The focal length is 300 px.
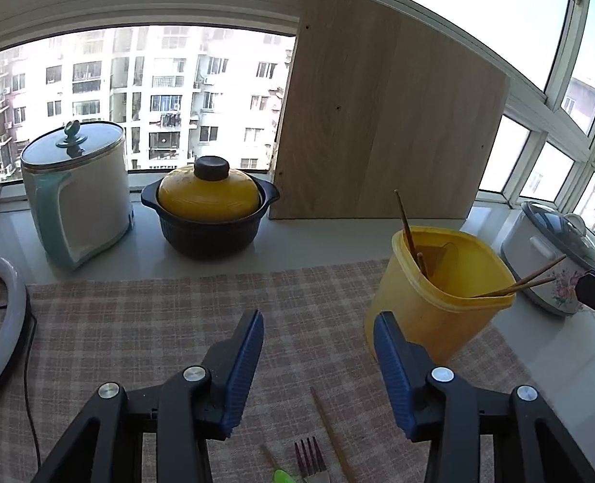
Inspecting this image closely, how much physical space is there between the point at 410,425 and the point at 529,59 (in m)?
1.097

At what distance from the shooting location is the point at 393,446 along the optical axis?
0.238 metres

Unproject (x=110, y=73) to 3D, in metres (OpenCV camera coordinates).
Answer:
(-0.334, -0.293, 0.382)

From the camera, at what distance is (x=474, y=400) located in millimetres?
61

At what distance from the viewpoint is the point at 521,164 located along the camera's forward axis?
0.851 m

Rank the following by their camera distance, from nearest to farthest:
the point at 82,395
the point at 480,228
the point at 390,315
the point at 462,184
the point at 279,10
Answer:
the point at 390,315, the point at 82,395, the point at 279,10, the point at 462,184, the point at 480,228

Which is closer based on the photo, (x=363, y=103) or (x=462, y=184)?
(x=363, y=103)

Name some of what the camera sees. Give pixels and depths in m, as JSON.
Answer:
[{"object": "yellow-lidded black pot", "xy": [209, 213], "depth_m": 0.359}, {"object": "white kettle", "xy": [79, 194], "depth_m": 0.286}, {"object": "metal fork", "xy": [318, 480], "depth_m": 0.202}]

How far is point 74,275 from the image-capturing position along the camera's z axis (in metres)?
0.319

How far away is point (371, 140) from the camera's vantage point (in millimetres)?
501

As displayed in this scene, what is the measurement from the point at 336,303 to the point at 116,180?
0.346 meters

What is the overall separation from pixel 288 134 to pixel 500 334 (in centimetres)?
47.6

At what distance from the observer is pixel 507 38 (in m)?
0.540

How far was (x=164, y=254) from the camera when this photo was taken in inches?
15.59

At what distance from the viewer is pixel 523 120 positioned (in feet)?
2.268

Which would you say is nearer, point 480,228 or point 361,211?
point 361,211

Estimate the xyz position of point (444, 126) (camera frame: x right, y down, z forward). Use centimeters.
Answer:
(30.5, -24.4, 53.3)

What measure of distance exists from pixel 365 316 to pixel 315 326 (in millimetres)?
68
